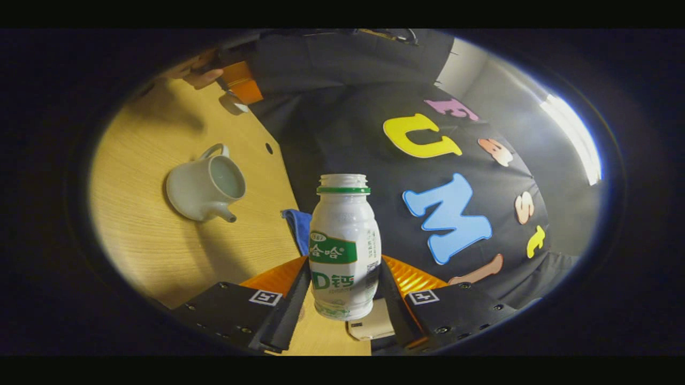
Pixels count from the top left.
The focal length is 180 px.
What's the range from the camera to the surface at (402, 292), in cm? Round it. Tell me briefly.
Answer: 9 cm or so.
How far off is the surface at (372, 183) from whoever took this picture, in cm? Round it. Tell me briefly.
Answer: I'd estimate 59 cm.
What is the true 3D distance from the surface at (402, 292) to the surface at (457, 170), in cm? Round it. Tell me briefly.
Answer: ~65 cm
